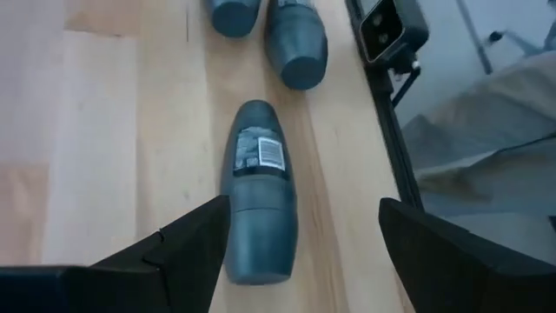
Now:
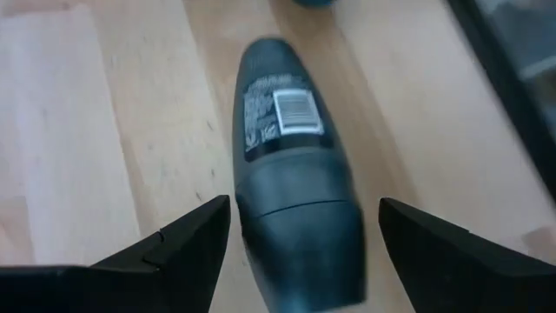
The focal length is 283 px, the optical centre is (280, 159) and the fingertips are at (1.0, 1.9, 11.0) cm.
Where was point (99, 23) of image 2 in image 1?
[139, 56]
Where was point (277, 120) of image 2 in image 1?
[258, 155]
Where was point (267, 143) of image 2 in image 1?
[250, 167]
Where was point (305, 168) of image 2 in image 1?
[269, 187]
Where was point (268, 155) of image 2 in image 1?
[249, 175]
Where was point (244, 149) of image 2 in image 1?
[233, 168]
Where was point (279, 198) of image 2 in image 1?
[249, 203]
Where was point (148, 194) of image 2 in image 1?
[150, 186]
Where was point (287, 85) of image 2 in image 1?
[267, 135]
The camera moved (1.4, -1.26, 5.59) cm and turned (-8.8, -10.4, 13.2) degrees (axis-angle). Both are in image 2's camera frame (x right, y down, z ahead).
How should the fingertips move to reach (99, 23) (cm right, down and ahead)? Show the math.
Same point in image 1: (139, 56)
Lens distortion: small
Corrected for the turn = (139, 56) rotated by (8.8, 10.4, -13.2) degrees = (168, 44)
Shift in x = 168 - 99 = 69 px
Pixels from centre = 168 - 280 = -112 px
Depth = (focal length * move right - pixels from centre * move ahead) / shift = (283 * 1.4 - (-112) * 5.59) / 69 = (396.2 - (-626.08)) / 69 = 1022.28 / 69 = 14.8 cm
Right of the camera ~ -9.6 cm
Down from the camera ~ -7.2 cm
From the fingertips = (right, down, depth) - fingertips = (-9.6, -7.2, 14.8) - (1.0, 1.9, 11.0) = (-10.6, -9.1, 3.8) cm
Would closing now pinch that exact spot? no
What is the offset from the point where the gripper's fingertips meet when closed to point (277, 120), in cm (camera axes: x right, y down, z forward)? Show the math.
Same point in image 1: (258, 155)
Lens distortion: small
Corrected for the turn = (258, 155) rotated by (8.8, 10.4, -13.2) degrees = (304, 111)
Shift in x = 304 - 277 = 27 px
Pixels from centre = 304 - 280 = 24 px
Depth = (focal length * move right - pixels from centre * move ahead) / shift = (283 * 1.4 - 24 * 5.59) / 27 = (396.2 - 134.16) / 27 = 262.04 / 27 = 9.7 cm
Right of the camera = (x - centre x) * depth / focal length = (277 - 280) * 9.7 / 283 = -0.1 cm
Down from the camera = (y - centre y) * depth / focal length = (120 - 159) * 9.7 / 283 = -1.3 cm
From the fingertips = (right, down, depth) - fingertips = (-0.1, -1.3, 9.7) - (1.0, 1.9, 11.0) = (-1.1, -3.2, -1.3) cm
Would closing now pinch that exact spot? no
